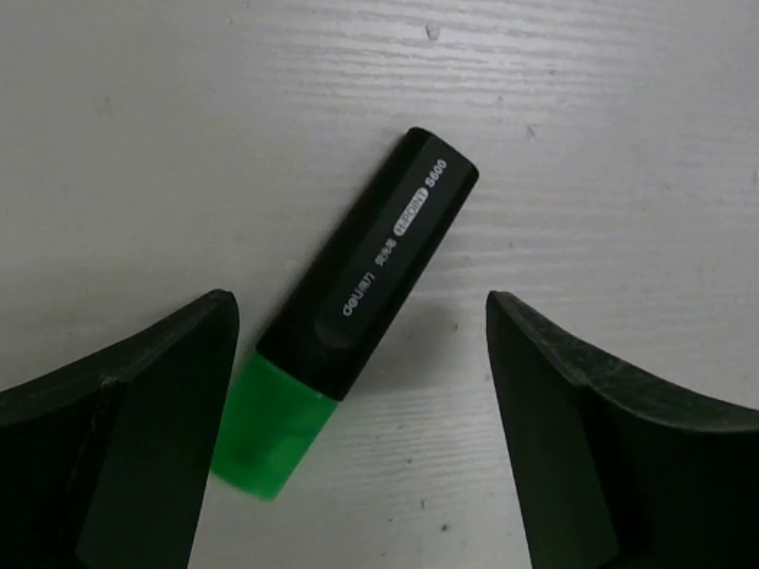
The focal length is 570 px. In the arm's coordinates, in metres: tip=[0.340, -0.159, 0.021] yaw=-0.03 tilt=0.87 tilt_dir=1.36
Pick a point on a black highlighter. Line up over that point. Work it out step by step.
Black highlighter: pixel (375, 269)
Where the gripper would land: (360, 302)
Offset right in the picture ≈ 0.004 m
Offset up in the picture ≈ 0.009 m
Picture right, in the arm's axes = (cos(yaw), sin(yaw)) = (cos(-0.03), sin(-0.03)) = (1.000, -0.030)
Picture up, in the arm's axes = (-sin(yaw), cos(yaw)) = (0.030, 1.000)
Move = offset right × picture right + offset up × picture up = 0.004 × (1.000, -0.030) + 0.009 × (0.030, 1.000) = (0.004, 0.009) m
New position = tip + move = (0.340, -0.159) + (0.004, 0.009) = (0.344, -0.150) m
Length of the move = √(0.004² + 0.009²) = 0.010 m
Lined up to begin with (within 0.02 m)? 0.010 < 0.02, so yes
